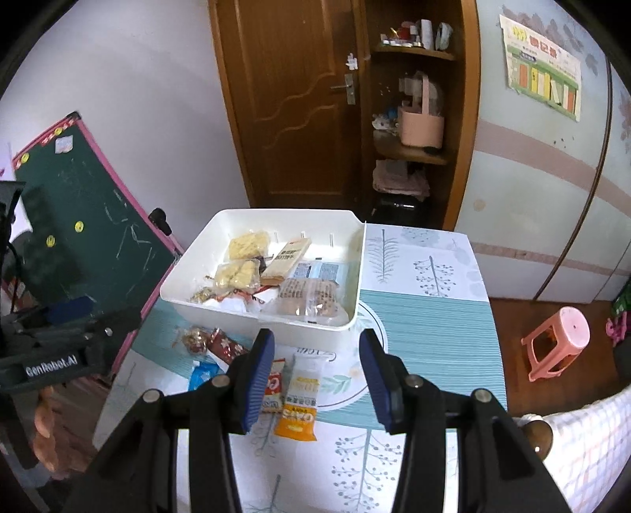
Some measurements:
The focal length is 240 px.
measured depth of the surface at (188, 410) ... 6.6cm.
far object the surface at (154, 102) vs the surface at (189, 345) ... The surface at (154, 102).
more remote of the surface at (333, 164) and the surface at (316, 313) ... The surface at (333, 164).
